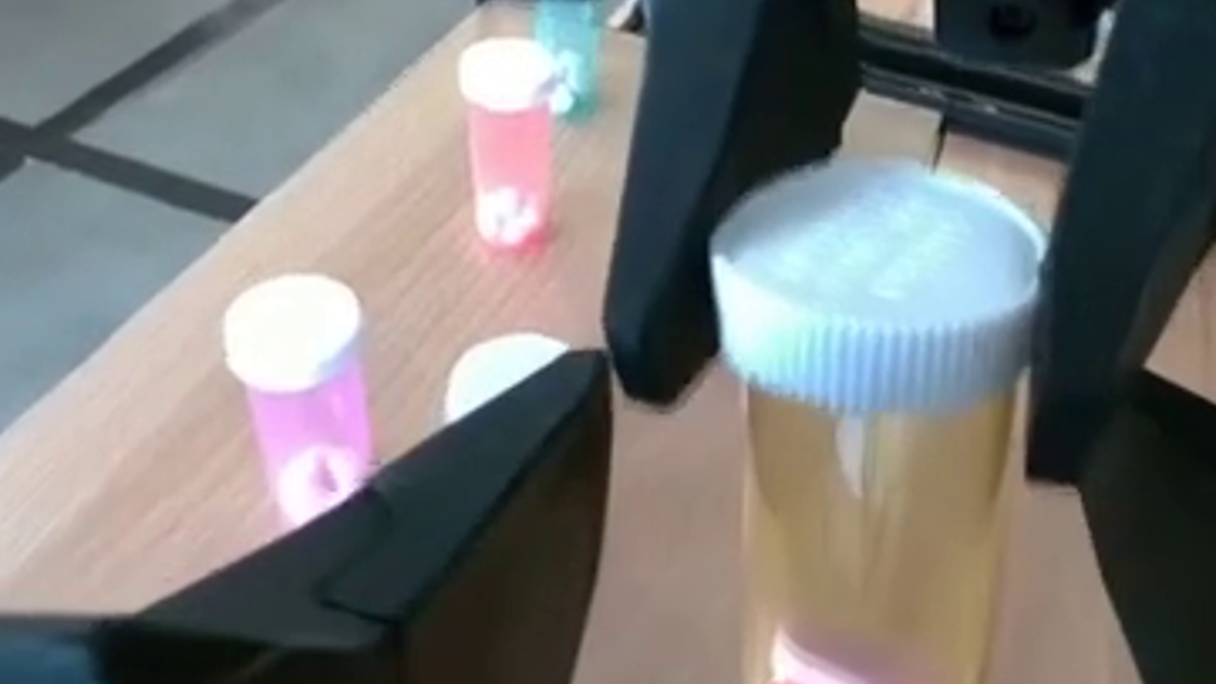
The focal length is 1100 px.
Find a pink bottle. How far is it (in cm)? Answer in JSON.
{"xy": [291, 328], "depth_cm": 22.4}
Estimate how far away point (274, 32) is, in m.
2.254
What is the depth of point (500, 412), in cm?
8.9
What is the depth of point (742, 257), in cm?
10.1
